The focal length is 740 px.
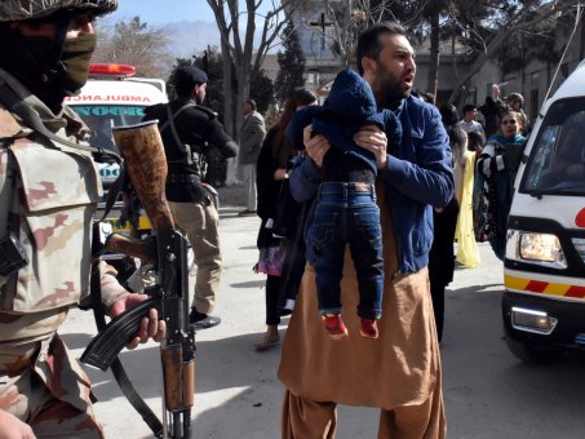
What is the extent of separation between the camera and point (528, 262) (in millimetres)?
4154

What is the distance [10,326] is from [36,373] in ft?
0.62

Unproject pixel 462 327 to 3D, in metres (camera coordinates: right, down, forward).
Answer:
(1.34, 0.85, 5.80)

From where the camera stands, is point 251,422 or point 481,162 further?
point 481,162

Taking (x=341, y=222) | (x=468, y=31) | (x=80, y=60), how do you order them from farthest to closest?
(x=468, y=31) → (x=341, y=222) → (x=80, y=60)

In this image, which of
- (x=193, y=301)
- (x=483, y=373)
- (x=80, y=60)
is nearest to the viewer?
(x=80, y=60)

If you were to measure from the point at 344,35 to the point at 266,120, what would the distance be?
27.3 ft

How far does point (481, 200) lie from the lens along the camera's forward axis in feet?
22.5

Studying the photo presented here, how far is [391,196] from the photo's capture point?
2.65 metres

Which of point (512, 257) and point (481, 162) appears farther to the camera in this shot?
point (481, 162)

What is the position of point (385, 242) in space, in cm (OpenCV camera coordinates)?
(33, 8, 266)

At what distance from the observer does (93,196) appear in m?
1.98

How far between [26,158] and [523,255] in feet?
10.2

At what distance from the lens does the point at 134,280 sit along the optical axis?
5.81 m

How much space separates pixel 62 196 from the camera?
6.08 ft

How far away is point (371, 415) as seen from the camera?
408cm

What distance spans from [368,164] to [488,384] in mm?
2571

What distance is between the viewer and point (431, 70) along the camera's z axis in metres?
22.0

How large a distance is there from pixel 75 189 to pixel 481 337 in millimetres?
4214

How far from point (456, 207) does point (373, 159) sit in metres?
2.55

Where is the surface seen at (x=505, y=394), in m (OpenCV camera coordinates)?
(1.26, 1.04, 4.37)

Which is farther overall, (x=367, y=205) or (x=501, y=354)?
(x=501, y=354)

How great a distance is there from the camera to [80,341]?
215 inches
